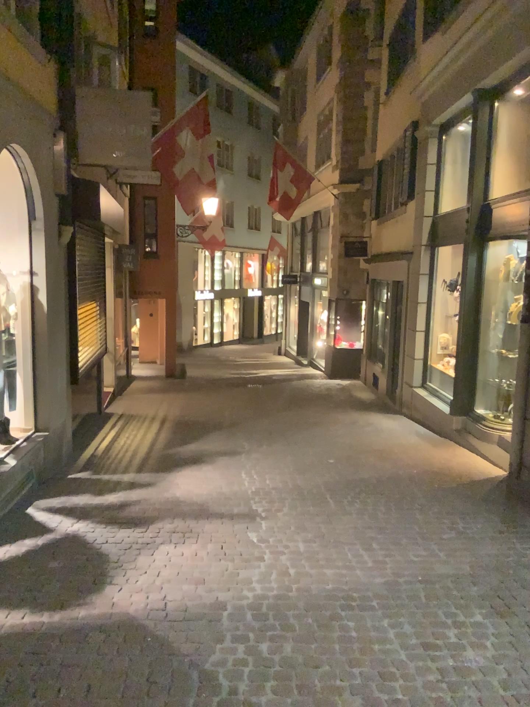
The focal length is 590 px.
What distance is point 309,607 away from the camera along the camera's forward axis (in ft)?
10.6

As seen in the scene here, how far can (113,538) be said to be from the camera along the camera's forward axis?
4.09 meters

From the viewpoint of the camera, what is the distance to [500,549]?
4.12 metres

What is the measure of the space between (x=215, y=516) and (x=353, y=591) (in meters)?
1.48

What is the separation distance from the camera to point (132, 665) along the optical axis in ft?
8.69

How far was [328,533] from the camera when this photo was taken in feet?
14.3

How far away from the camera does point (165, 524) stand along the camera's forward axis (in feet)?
14.4

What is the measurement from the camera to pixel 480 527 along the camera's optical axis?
4.54 meters

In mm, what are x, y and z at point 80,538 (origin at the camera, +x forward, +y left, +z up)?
(4059, 1267, -1329)

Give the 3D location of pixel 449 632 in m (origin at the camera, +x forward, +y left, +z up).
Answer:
(3.02, -0.95, -1.47)

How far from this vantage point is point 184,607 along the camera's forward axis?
3176 mm

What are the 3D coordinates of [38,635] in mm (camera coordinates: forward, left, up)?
(2861, 1094, -1406)

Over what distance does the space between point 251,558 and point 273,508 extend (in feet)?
3.30

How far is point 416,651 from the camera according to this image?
284 centimetres
